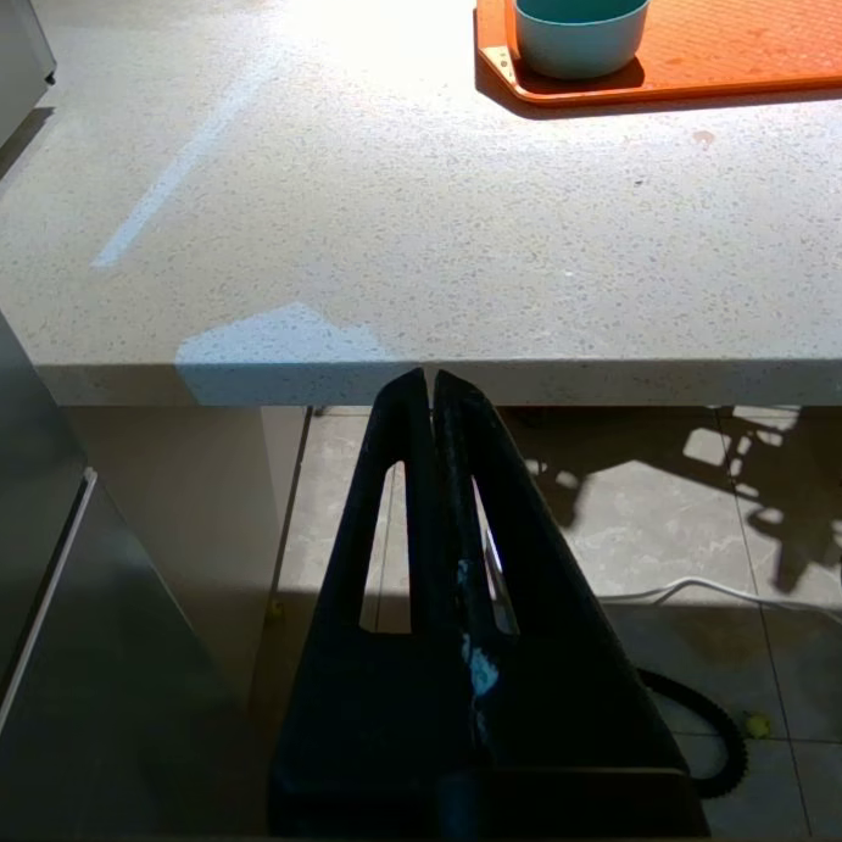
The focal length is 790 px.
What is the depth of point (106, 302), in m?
0.535
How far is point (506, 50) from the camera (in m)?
0.677
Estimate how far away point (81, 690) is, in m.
0.471
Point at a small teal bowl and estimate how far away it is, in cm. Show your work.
Position in the image: (574, 44)
Opposite edges: (517, 29), (642, 29)
Size in pixels = 642 − 517 = 125 px
Real size ≈ 9.9 cm
Depth = focal length × real size ÷ size in pixels = 790 × 9.9 ÷ 125 = 62.6 cm
